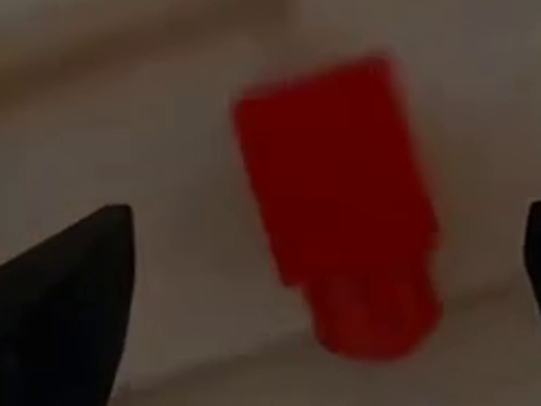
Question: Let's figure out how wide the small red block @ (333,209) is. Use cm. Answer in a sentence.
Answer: For the small red block @ (333,209), the width is 3.1 cm.

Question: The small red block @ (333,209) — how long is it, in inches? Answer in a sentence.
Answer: The estimated length of the small red block @ (333,209) is 2.3 in.

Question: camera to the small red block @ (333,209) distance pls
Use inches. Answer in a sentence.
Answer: In this image, the depth of the small red block @ (333,209) is roughly 5.2 in.

